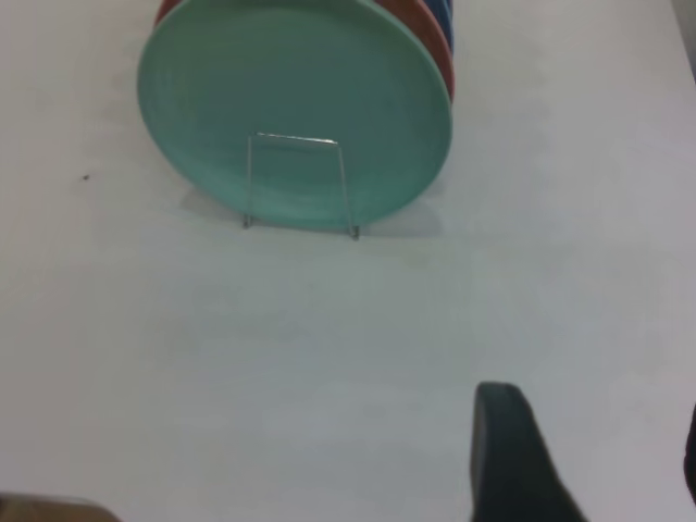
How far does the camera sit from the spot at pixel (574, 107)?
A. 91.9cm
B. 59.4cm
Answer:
B
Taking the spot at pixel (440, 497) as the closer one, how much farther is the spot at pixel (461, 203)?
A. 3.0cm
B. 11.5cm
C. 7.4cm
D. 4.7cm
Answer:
B
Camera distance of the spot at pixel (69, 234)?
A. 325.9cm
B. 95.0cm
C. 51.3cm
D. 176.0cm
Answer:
C
